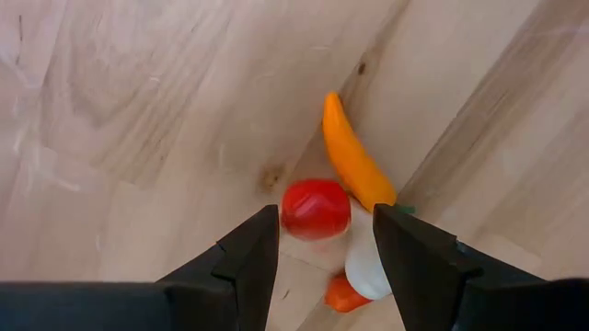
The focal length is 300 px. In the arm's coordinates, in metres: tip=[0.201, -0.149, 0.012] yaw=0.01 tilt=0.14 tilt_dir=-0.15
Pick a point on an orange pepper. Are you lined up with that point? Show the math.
Orange pepper: at (355, 165)
Spot straight below the gripper: (324, 220)
Offset right in the image ≈ 0.014 m
Offset up in the image ≈ 0.018 m
Image right, in the arm's axes = (cos(yaw), sin(yaw)) = (cos(0.01), sin(0.01)) = (1.000, 0.010)
Image up, in the arm's axes = (-sin(yaw), cos(yaw)) = (-0.010, 1.000)
Move = offset right × image right + offset up × image up = 0.014 × (1.000, 0.010) + 0.018 × (-0.010, 1.000) = (0.014, 0.018) m
Goal = tip + move = (0.201, -0.149) + (0.014, 0.018) = (0.215, -0.131) m
Length of the move = √(0.014² + 0.018²) = 0.023 m
Lined up (within 0.02 m)? 0.023 ≥ 0.02, so no
